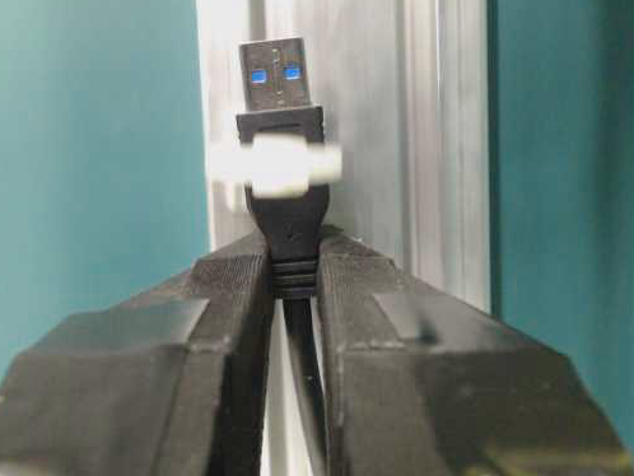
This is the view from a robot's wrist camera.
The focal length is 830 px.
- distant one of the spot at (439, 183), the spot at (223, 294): The spot at (439, 183)
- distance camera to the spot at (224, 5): 7.5 inches
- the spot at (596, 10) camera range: 8.0 inches
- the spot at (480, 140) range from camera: 7.7 inches
